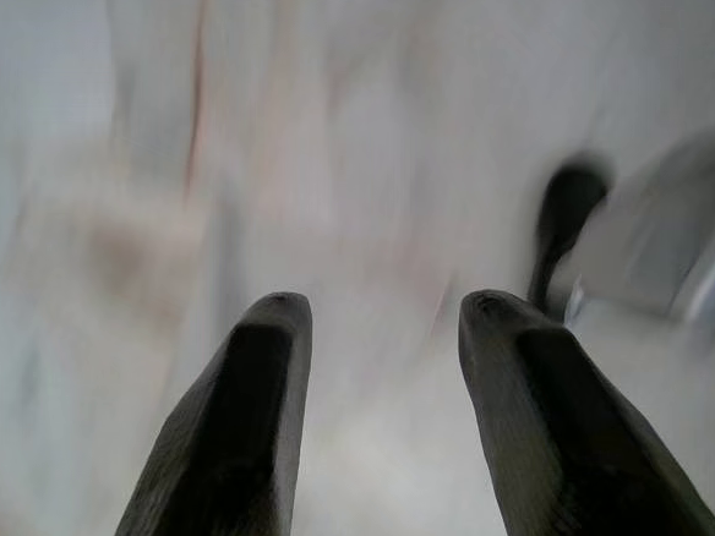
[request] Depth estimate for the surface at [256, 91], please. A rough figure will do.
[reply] The depth is 68 centimetres.
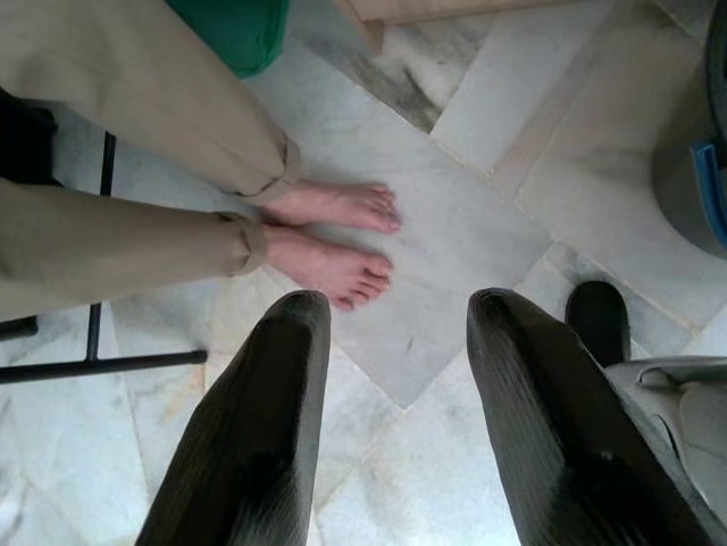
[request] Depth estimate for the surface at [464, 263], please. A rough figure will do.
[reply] The depth is 65 centimetres.
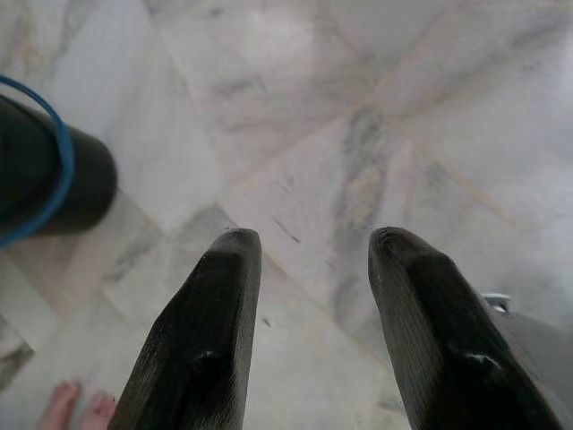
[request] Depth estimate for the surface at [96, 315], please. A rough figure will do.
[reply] The depth is 82 centimetres.
